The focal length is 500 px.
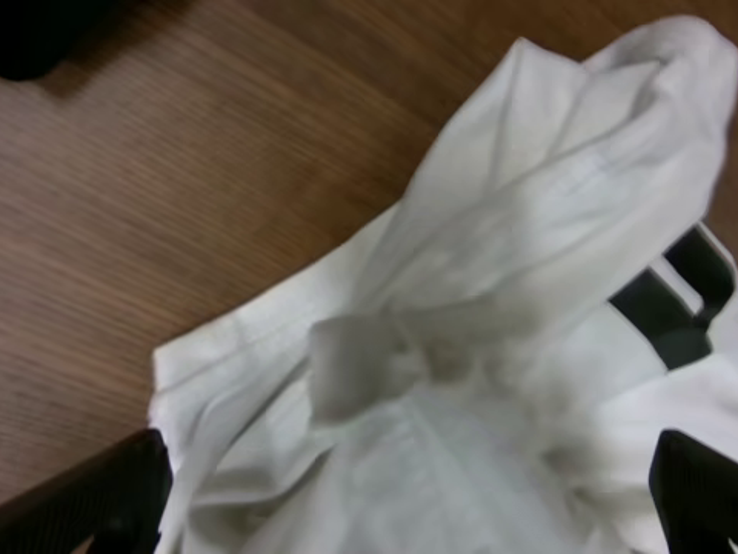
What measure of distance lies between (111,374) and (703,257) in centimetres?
21.7

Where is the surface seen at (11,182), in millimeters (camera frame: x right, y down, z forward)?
(-99, -26, 148)

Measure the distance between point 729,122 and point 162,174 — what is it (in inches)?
8.80

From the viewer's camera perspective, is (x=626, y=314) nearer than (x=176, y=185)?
No

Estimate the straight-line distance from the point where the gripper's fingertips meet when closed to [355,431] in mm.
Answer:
91

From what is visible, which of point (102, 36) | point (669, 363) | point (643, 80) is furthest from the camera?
point (669, 363)

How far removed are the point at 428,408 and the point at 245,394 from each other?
0.065 meters

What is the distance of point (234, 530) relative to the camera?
0.176 m

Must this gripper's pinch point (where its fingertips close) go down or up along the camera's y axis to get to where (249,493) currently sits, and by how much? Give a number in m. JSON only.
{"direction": "down", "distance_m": 0.041}

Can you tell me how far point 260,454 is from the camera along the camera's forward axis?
176mm

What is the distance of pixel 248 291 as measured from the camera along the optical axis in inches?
6.71

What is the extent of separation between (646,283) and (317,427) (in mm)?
134

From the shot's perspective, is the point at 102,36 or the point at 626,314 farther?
the point at 626,314

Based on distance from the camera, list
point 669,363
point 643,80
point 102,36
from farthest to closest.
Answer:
point 669,363
point 643,80
point 102,36

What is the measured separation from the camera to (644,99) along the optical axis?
0.164 meters

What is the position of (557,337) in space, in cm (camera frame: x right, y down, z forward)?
(7.1, 2.3, 18.2)

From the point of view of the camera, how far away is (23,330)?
158mm

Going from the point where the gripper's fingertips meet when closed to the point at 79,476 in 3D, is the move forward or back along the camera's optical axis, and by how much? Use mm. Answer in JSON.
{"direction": "back", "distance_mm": 19}

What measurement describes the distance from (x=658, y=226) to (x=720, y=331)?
7.2 centimetres

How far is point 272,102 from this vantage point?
0.158m

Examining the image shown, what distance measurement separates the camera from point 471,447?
0.607 ft

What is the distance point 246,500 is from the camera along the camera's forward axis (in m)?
0.176

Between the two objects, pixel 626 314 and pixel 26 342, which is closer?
pixel 26 342

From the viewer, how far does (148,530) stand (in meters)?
0.092

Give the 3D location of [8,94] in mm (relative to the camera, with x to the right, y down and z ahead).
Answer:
(-97, -49, 143)

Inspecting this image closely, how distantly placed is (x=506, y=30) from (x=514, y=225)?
0.068m

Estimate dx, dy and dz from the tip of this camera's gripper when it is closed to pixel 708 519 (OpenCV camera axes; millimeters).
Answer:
(46, 5, -21)
